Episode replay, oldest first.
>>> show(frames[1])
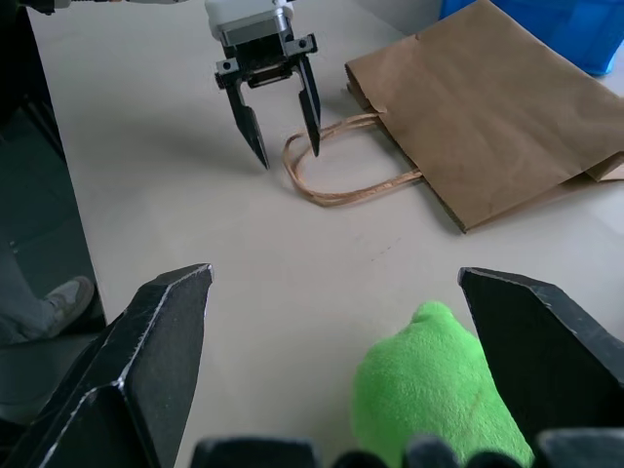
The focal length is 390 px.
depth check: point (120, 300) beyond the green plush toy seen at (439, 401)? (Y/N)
Y
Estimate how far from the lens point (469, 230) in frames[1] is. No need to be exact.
27 cm
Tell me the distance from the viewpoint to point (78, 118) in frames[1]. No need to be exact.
37 cm
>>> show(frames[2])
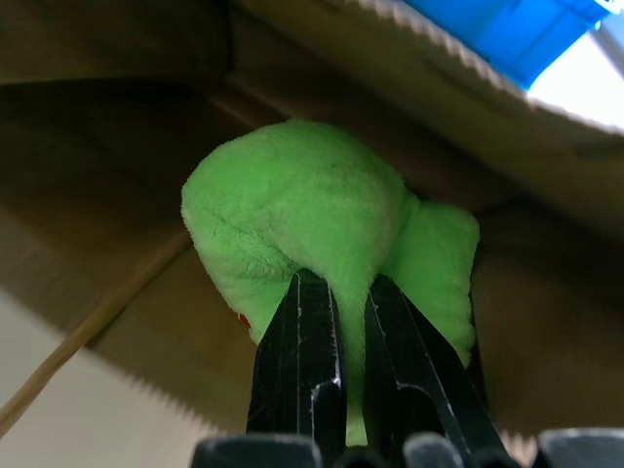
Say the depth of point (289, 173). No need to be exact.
10 cm
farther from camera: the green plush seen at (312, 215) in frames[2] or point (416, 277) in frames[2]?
Point (416, 277) in frames[2]
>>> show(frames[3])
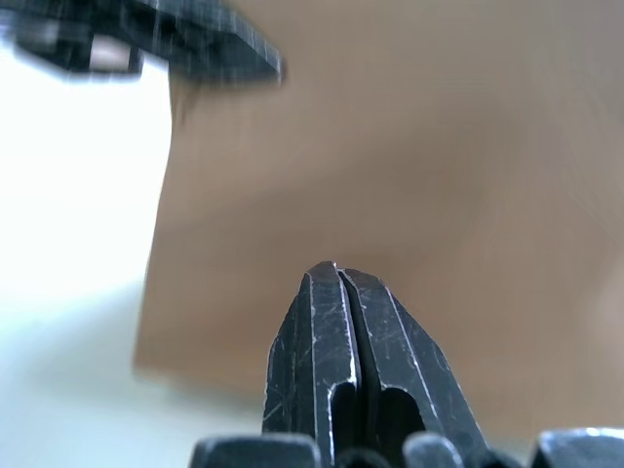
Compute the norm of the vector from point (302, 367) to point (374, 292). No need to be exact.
2 cm
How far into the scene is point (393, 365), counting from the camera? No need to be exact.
6 cm
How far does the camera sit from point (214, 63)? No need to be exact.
14 cm
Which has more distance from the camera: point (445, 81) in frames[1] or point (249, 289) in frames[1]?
Point (445, 81) in frames[1]
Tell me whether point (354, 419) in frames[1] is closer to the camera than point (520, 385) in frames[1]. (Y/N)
N
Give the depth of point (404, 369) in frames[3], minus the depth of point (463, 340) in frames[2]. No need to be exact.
-5 cm
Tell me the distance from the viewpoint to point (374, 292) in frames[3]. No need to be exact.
7 cm
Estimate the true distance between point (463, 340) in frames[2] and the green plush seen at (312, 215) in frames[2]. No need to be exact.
6 cm
